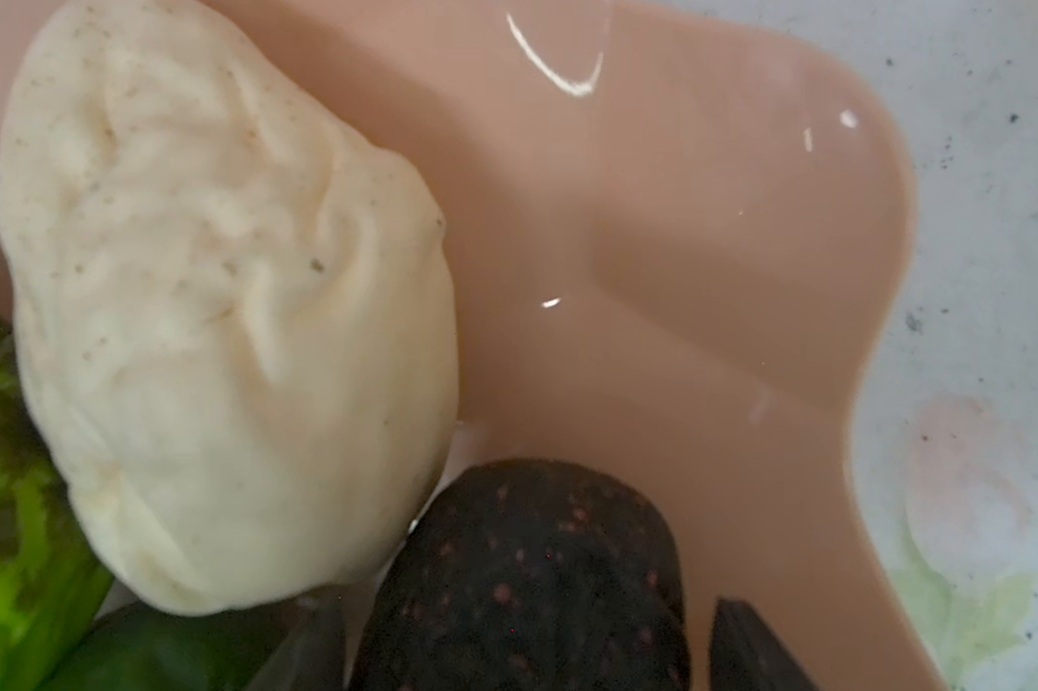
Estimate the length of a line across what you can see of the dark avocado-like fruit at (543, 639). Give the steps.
Physical size ≈ 4.2 cm
Edge pixels: (363, 639), (684, 639)
Size in the image = 684 - 363 = 321 px
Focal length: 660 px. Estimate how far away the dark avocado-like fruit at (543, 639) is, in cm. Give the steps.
Depth = focal length × physical size / size in the image = 660 × 4.2 / 321 = 8.6 cm
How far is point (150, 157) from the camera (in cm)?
8.8
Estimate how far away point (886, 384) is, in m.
0.162
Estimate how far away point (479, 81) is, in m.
0.112
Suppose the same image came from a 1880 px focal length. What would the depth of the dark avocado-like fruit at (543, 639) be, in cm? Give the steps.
Depth = focal length × physical size / size in the image = 1880 × 4.2 / 321 = 24.6 cm
